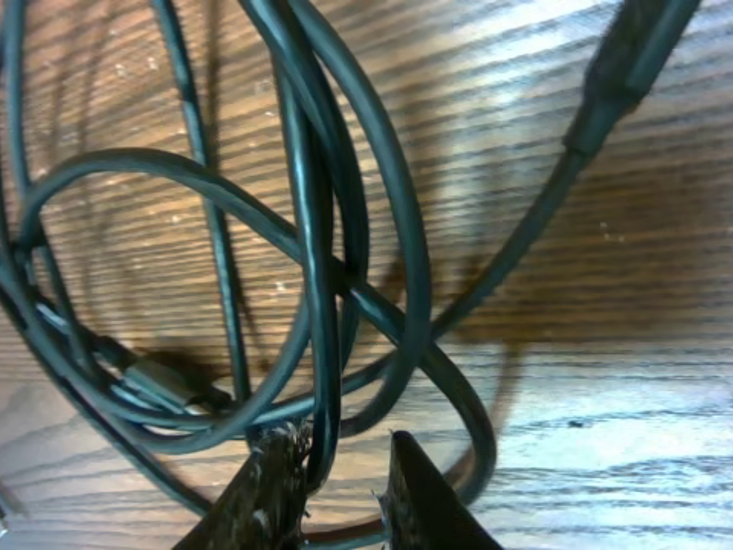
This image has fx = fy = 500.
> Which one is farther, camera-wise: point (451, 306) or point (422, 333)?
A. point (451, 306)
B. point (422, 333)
A. point (451, 306)
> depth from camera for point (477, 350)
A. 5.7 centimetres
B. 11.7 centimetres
B. 11.7 centimetres
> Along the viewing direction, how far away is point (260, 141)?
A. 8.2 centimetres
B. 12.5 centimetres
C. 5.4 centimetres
B. 12.5 centimetres
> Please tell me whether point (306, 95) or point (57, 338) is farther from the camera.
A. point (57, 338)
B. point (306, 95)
A. point (57, 338)
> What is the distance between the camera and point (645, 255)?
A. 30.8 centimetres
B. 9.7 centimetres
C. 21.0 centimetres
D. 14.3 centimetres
B. 9.7 centimetres
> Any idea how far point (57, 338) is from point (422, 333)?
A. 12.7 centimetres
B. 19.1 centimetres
A. 12.7 centimetres
